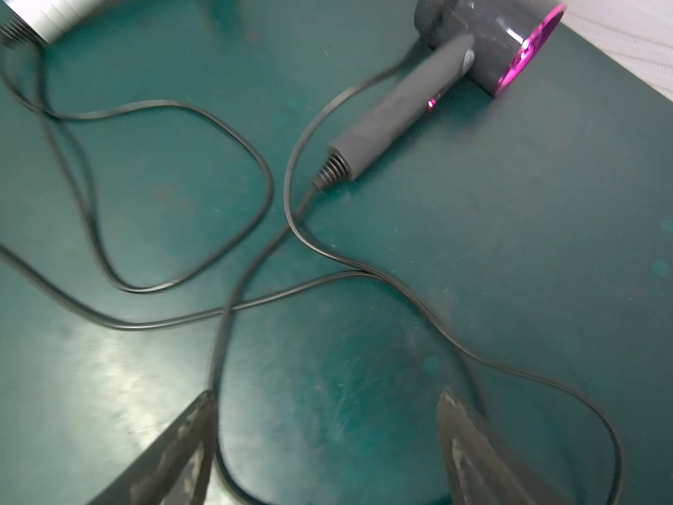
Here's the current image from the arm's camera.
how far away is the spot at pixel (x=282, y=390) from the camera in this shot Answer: 20 centimetres
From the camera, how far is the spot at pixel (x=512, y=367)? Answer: 22 centimetres
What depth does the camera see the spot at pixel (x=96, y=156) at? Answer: 25 centimetres
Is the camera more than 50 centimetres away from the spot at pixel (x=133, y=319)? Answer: No
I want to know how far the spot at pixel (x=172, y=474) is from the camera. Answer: 7 centimetres
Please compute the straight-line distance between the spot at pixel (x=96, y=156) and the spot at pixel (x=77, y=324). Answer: 14 centimetres
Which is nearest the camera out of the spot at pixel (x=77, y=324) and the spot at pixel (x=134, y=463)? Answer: The spot at pixel (x=134, y=463)
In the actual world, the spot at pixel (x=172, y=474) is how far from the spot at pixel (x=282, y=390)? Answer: 14 centimetres
